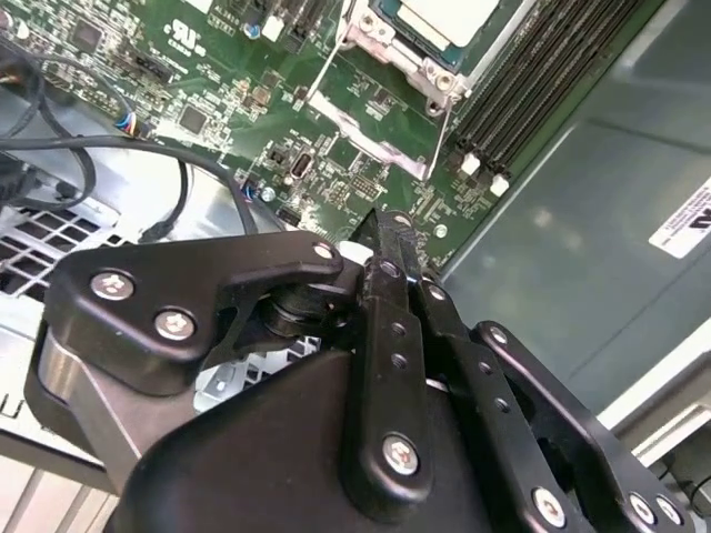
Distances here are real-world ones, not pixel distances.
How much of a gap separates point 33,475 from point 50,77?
332mm

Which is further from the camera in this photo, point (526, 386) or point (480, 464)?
point (526, 386)

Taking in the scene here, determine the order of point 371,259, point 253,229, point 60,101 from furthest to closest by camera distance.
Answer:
1. point 60,101
2. point 253,229
3. point 371,259

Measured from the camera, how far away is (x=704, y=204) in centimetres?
14.4

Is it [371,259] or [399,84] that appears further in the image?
[399,84]

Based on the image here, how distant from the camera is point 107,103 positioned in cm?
22.2

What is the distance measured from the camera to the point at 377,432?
0.066m

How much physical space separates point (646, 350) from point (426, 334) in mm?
69

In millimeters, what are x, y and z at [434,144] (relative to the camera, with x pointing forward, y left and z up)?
(240, -44, 65)

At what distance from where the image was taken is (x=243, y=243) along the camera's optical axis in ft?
0.337

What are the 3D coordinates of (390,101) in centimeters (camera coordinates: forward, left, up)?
(22.9, -1.9, 8.4)

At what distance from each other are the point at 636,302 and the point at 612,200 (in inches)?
2.11

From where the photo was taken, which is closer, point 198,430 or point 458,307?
point 198,430

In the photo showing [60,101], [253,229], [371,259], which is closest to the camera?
[371,259]

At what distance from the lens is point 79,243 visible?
235 mm

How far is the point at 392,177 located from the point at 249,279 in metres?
0.167

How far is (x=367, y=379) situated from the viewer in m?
0.077

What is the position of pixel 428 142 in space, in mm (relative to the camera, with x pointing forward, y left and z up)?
(239, -40, 66)

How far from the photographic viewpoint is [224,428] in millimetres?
63

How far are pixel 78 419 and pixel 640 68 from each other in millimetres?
260

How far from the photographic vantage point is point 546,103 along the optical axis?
0.231 m

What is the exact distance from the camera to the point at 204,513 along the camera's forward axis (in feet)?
0.169

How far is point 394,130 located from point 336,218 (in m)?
0.059
